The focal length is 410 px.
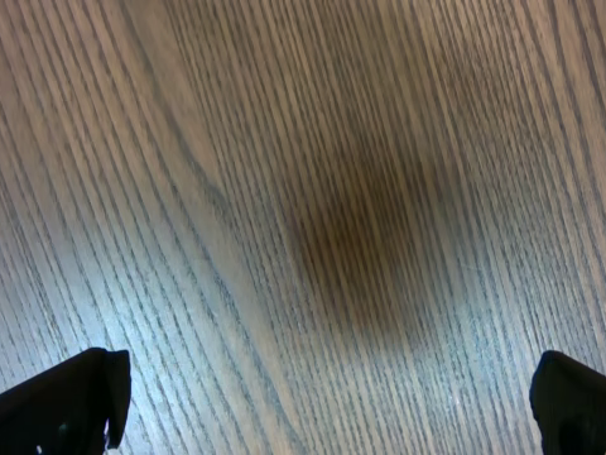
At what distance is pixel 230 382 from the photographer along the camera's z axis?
164 mm

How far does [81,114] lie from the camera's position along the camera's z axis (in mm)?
160

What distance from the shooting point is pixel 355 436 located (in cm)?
16.1

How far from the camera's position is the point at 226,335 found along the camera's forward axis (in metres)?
0.162

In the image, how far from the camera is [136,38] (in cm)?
15.6

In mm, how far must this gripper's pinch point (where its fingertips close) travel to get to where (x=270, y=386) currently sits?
75

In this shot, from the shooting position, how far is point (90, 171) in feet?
0.529

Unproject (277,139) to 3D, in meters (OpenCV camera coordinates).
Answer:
(-0.010, -0.033, 0.154)

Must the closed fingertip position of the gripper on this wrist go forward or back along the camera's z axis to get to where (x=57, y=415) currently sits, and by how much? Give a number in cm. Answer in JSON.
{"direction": "back", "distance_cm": 2.1}

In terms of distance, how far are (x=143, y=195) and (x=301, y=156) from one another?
63mm

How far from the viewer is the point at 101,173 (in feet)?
0.528

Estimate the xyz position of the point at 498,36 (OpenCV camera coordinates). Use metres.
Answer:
(0.070, -0.069, 0.145)

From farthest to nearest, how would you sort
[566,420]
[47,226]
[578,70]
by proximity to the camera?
[47,226] > [578,70] > [566,420]

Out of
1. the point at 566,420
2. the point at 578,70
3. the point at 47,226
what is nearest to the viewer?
the point at 566,420

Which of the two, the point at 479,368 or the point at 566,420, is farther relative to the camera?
the point at 479,368

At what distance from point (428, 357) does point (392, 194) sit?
2.53 inches

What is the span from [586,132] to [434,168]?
0.056m

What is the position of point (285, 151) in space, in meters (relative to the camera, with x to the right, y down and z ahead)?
(-0.006, -0.029, 0.154)

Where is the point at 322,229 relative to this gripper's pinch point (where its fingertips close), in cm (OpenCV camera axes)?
(0.5, -3.3, 6.0)

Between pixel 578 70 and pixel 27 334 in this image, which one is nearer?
pixel 578 70

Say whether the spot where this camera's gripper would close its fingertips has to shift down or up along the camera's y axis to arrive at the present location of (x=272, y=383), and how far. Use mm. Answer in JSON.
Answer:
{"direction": "down", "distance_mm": 28}

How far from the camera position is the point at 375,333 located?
15.7 cm

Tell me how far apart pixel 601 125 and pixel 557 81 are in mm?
23

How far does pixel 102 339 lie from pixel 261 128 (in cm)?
10.6

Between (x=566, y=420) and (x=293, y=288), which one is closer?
(x=566, y=420)

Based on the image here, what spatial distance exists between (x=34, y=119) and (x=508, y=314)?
0.197 metres

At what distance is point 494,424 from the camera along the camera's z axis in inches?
6.15
